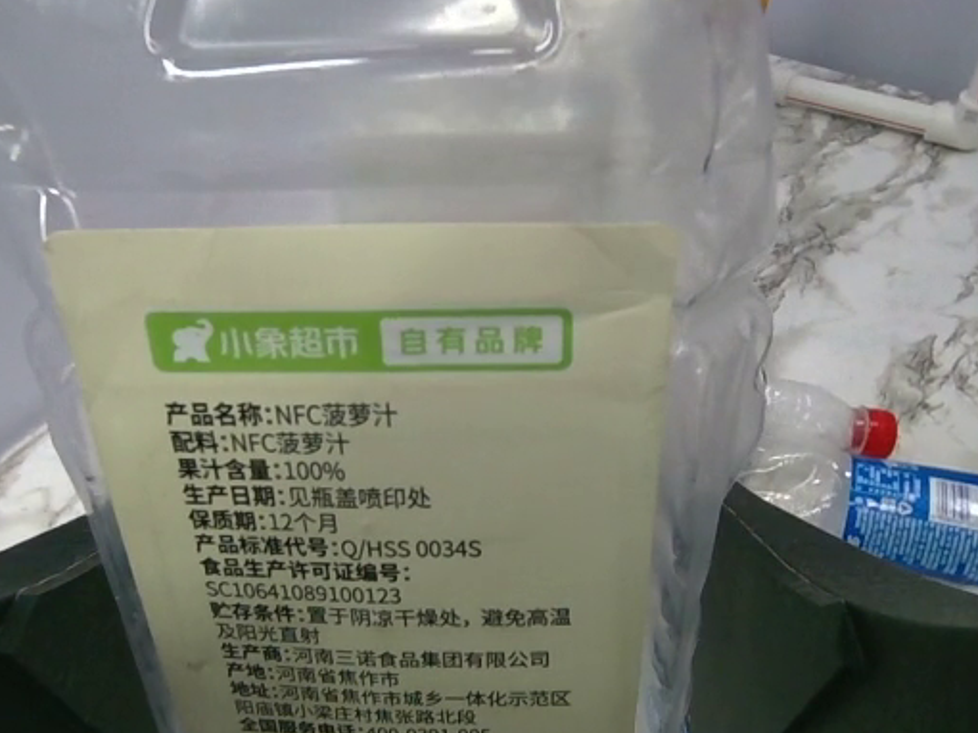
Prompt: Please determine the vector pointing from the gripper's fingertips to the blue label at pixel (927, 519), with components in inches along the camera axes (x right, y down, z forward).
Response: (9.4, 2.6, 9.7)

